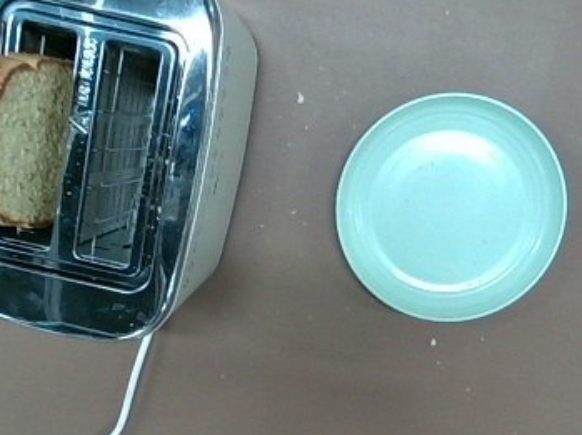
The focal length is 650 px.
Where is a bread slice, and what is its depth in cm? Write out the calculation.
Pixel: (19, 99)
Edges: (4, 224), (21, 53)
Size in pixels = sqrt((21 - 4)^2 + (224 - 53)^2) = 172 px
Actual size ≈ 10.0 cm
Distance from the camera = focal length * actual size / size in pixels = 650 * 10.0 / 172 = 37.8 cm
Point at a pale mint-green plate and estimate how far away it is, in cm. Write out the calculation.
Pixel: (452, 205)
Edges: (337, 207), (566, 207)
Size in pixels = 566 - 337 = 229 px
Actual size ≈ 19.7 cm
Distance from the camera = focal length * actual size / size in pixels = 650 * 19.7 / 229 = 55.9 cm
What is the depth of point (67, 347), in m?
0.62
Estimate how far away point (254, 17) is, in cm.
55.2
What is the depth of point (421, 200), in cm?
57.3
